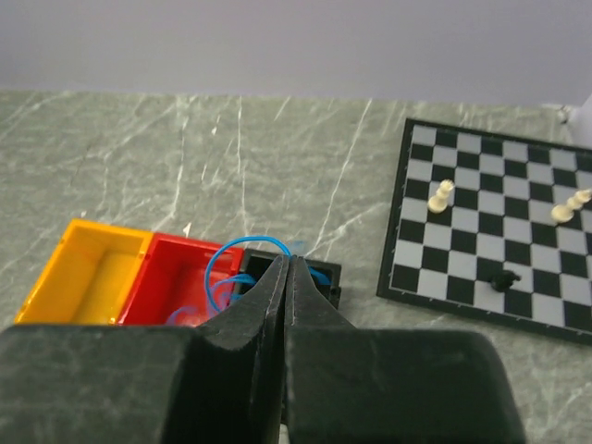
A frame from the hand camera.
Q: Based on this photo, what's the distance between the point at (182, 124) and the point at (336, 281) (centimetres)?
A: 42.5 centimetres
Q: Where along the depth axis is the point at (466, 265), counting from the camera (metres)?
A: 0.483 metres
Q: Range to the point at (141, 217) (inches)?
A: 22.3 inches
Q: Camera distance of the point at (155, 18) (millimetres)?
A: 574 millimetres
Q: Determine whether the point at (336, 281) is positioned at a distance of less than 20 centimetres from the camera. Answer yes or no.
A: no
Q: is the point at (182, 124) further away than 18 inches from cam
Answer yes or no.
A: yes
